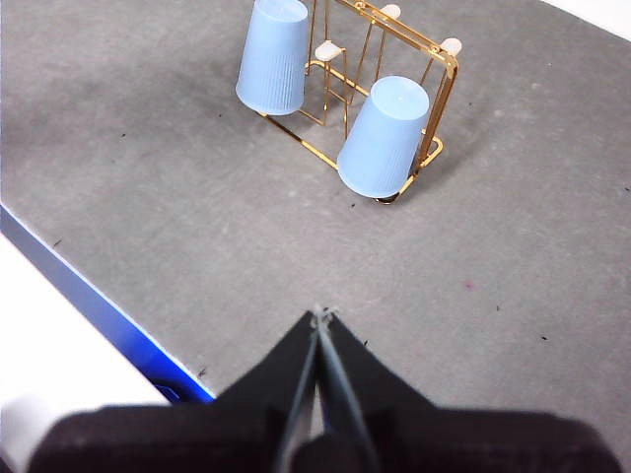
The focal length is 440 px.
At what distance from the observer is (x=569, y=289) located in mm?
489

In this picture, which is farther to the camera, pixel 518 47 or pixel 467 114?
pixel 518 47

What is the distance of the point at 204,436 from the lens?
0.053 meters

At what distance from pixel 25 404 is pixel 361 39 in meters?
0.605

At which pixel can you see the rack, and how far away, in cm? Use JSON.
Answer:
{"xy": [437, 106], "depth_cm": 44.7}

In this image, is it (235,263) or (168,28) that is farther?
(168,28)

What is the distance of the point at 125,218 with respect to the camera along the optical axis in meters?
0.496

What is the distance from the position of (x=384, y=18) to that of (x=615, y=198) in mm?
364

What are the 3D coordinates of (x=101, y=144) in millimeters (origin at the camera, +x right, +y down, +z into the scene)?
(-269, -110, 540)

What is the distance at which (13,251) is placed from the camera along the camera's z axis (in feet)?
1.565

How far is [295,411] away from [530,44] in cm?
73.8

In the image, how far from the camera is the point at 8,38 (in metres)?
0.613

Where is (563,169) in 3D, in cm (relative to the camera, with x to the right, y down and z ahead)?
(30.3, -8.2, 56.4)

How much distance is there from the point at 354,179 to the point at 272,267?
0.129 metres

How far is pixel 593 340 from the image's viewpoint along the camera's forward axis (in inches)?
18.23

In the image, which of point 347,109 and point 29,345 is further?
point 347,109

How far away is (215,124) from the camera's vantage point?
567mm

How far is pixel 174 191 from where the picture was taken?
1.694ft
